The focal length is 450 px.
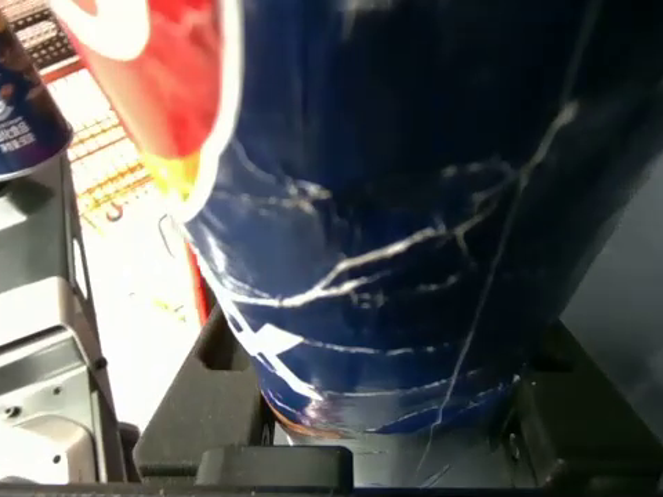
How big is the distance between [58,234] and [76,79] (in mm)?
321

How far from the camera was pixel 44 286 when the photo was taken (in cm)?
38.3

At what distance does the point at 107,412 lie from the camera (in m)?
0.360

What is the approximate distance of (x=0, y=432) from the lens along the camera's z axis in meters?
0.334

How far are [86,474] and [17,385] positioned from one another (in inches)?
3.88

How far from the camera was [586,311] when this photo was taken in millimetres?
199

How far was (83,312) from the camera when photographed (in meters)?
0.396

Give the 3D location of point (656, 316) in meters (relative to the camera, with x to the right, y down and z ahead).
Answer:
(0.144, 0.030, 0.194)

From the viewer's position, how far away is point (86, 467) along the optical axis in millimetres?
320

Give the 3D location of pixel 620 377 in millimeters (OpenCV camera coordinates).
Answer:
(120, 54, 182)

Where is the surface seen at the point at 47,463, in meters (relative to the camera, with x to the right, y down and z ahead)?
(-0.196, 0.149, 0.313)

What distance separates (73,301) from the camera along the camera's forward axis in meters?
0.385

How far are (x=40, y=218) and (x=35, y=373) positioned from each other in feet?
0.489

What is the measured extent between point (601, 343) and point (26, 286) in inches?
16.55

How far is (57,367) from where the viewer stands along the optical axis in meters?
0.366

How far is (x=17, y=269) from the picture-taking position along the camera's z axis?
0.396 m
